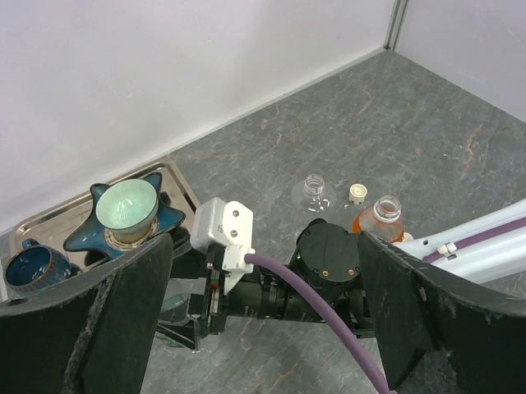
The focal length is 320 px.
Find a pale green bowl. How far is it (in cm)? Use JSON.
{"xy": [126, 207], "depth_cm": 60.0}
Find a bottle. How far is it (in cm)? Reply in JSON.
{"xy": [380, 221], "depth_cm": 37.7}
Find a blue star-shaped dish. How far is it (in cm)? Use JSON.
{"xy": [90, 237], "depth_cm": 57.6}
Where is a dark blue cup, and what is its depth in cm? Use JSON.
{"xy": [39, 267], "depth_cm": 54.4}
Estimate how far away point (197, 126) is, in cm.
77.5
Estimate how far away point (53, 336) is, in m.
0.07
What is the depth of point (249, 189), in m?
0.67
